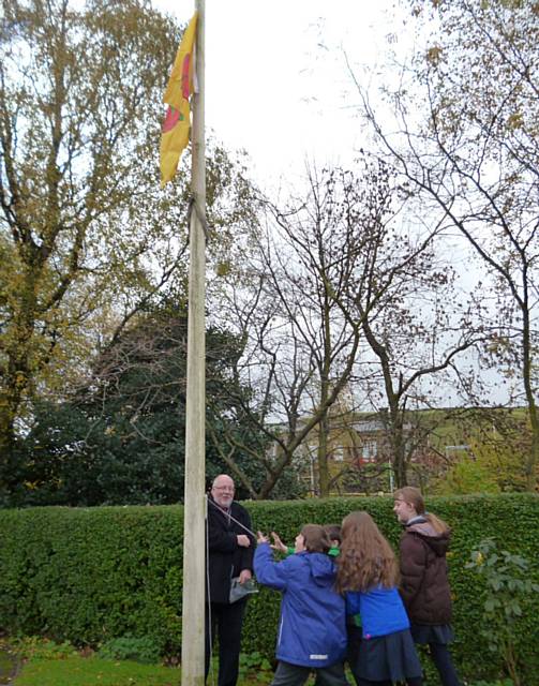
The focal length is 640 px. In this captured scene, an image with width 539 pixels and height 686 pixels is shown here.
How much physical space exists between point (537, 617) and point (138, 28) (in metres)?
12.8

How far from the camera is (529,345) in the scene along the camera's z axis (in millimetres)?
9398

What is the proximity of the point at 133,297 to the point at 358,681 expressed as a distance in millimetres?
9960

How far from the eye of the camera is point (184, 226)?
1307cm

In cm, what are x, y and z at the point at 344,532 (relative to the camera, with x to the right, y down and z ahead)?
(52, 131, 447)

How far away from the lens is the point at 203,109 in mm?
5328

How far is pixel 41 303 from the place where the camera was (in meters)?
11.8

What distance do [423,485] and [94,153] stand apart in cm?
893

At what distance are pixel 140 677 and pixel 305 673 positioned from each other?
308 centimetres

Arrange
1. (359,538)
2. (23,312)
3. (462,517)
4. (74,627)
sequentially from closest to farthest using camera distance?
(359,538)
(462,517)
(74,627)
(23,312)

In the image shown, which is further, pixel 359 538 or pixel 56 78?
pixel 56 78

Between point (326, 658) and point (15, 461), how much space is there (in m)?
9.74

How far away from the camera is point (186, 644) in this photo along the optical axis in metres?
4.51

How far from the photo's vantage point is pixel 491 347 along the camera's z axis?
9.91 metres

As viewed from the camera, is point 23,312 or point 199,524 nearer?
point 199,524

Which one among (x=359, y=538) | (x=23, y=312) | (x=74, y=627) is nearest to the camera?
(x=359, y=538)

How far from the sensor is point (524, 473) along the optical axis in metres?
10.4

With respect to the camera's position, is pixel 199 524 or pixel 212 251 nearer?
pixel 199 524

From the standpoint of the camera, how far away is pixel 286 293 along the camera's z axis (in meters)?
10.7

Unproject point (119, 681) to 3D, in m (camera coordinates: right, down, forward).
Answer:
(-1.53, 3.46, 6.59)

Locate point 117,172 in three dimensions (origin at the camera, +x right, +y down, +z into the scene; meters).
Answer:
(-3.02, -3.40, 12.80)

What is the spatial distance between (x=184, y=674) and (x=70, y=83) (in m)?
11.6

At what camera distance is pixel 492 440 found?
10.3m
